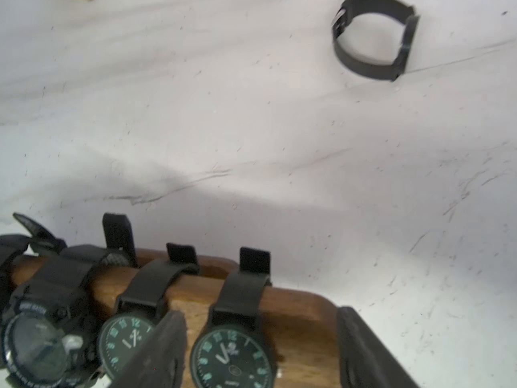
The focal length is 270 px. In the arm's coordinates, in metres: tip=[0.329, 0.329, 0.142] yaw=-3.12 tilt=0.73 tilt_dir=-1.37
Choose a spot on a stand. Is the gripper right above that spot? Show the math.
Stand: pixel (297, 309)
Going straight down, the gripper lands at: (271, 302)
Offset right in the picture ~ 0.013 m
Offset up in the picture ~ -0.002 m
Picture right, in the arm's axes = (cos(yaw), sin(yaw)) = (cos(-3.12), sin(-3.12)) = (-1.000, -0.022)
Picture up, in the arm's axes = (-sin(yaw), cos(yaw)) = (0.022, -1.000)
Move = offset right * picture right + offset up * picture up = 0.013 * (-1.000, -0.022) + (-0.002) * (0.022, -1.000) = (-0.013, 0.002) m
Goal = tip + move = (0.329, 0.329) + (-0.013, 0.002) = (0.316, 0.331) m
Length of the move = sqrt((-0.013)**2 + 0.002**2) = 0.013 m
Lined up (within 0.02 m)? 0.013 < 0.02, so yes
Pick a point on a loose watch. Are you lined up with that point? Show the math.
Loose watch: pixel (374, 37)
Going straight down, the gripper lands at: (271, 302)
Offset right in the picture ~ 0.083 m
Offset up in the picture ~ 0.190 m
Picture right, in the arm's axes = (cos(yaw), sin(yaw)) = (cos(-3.12), sin(-3.12)) = (-1.000, -0.022)
Picture up, in the arm's axes = (-sin(yaw), cos(yaw)) = (0.022, -1.000)
Move = offset right * picture right + offset up * picture up = 0.083 * (-1.000, -0.022) + 0.190 * (0.022, -1.000) = (-0.079, -0.192) m
Goal = tip + move = (0.329, 0.329) + (-0.079, -0.192) = (0.250, 0.137) m
Length of the move = sqrt((-0.079)**2 + (-0.192)**2) = 0.208 m
Lined up (within 0.02 m)? 0.208 >= 0.02, so no
